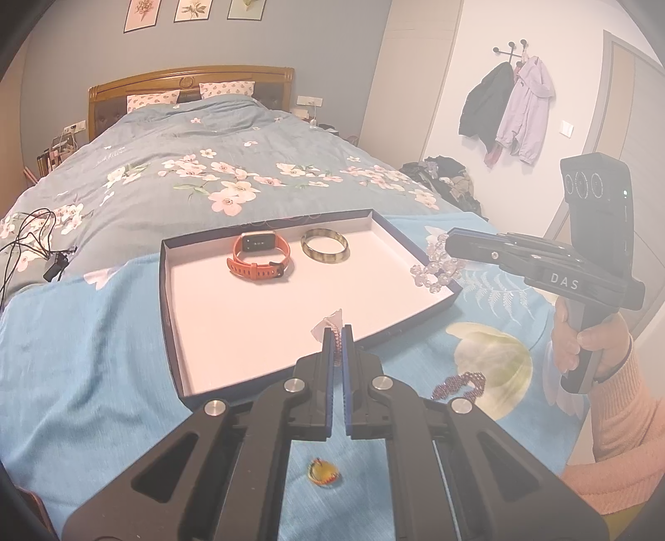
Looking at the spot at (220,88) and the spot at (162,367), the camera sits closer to the spot at (162,367).
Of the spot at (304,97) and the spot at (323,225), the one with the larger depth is the spot at (304,97).
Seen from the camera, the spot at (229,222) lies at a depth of 17.6 inches.
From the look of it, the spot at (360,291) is 11.1 inches from the camera.
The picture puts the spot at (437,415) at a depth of 2.7 inches.
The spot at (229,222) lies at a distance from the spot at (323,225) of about 8.3 inches.
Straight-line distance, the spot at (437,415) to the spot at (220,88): 82.7 inches.
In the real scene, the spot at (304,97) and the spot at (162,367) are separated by 96.3 inches, point to point.
